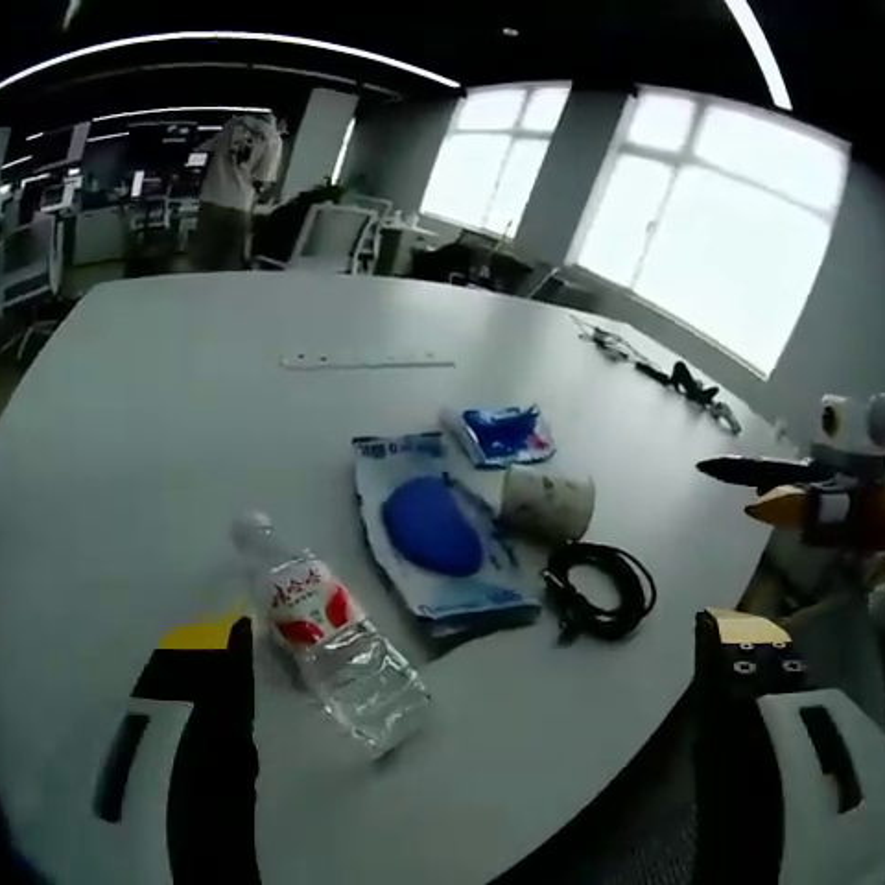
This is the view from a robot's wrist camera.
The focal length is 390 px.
[request] Project the centers of the blue-and-white packet seen at (x=502, y=436) and the pale strip onto the image's horizontal axis. Which end of the resulting interval, left or right, comes from the pale strip?
A. right B. left
[reply] B. left
[request] For a vector drawn from the blue-and-white packet seen at (x=502, y=436) to the pale strip in image coordinates, does its horizontal component point right or left?
A. right B. left
[reply] B. left
[request] In top-left-origin pixel coordinates, is the y of the pale strip minus the y of the tipped paper cup positive or negative?
A. negative B. positive
[reply] A. negative
[request] If y grows downward from the top of the photo, does the tipped paper cup have a bigger y than the pale strip?
A. no B. yes
[reply] B. yes
[request] A gripper starting at the camera moves straight at a fixed speed. Which of the pale strip or the tipped paper cup takes less time to reach?
A. the tipped paper cup B. the pale strip
[reply] A. the tipped paper cup
